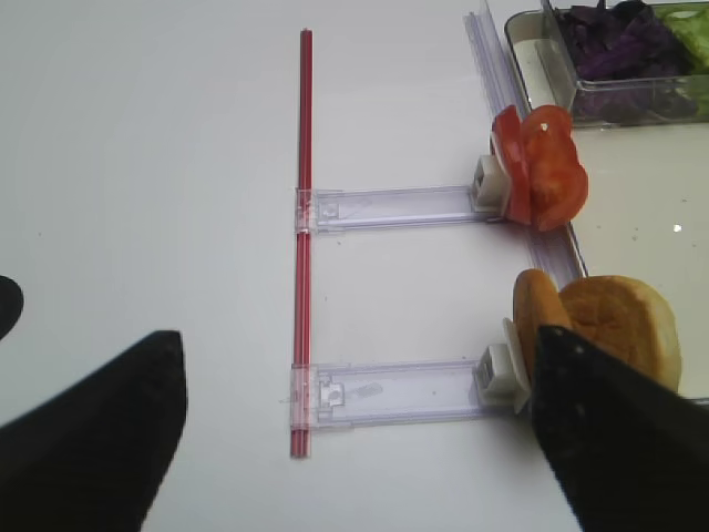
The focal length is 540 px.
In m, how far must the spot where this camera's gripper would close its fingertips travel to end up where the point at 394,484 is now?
0.21

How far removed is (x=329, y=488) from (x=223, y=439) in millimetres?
69

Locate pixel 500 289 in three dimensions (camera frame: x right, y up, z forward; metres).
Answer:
(0.098, -0.034, 0.370)

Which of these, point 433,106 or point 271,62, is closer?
point 433,106

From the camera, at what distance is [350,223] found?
405 mm

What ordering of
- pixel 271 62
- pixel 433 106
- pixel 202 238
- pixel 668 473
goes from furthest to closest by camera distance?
pixel 271 62 > pixel 433 106 > pixel 202 238 > pixel 668 473

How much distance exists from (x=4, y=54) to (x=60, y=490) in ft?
1.94

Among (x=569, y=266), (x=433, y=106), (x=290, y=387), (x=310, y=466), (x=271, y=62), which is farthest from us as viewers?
(x=271, y=62)

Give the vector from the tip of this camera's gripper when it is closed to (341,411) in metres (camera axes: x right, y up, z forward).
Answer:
(-0.010, -0.076, 0.207)

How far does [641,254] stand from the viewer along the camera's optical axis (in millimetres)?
380

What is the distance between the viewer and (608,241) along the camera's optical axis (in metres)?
0.39

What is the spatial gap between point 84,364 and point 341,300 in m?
0.17

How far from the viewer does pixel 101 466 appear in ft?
0.28

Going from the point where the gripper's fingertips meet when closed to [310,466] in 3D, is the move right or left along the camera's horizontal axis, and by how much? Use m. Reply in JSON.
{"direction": "left", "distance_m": 0.027}

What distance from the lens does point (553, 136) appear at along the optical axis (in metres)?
0.38

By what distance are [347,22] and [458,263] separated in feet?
0.96

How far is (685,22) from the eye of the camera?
1.519ft

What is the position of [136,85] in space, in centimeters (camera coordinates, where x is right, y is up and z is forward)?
(-20.0, 14.1, 49.9)

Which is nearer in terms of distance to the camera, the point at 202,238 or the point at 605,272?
the point at 605,272

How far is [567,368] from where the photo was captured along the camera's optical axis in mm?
102

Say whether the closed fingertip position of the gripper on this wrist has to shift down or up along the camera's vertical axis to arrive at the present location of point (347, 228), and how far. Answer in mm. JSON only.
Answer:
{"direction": "up", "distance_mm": 37}

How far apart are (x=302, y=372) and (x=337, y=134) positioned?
208 mm

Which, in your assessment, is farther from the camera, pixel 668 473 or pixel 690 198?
pixel 690 198

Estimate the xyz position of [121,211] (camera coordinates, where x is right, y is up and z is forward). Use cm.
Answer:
(-18.1, 2.2, 42.0)

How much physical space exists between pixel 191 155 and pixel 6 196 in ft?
0.48

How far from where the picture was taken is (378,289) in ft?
1.23

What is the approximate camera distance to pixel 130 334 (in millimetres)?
362
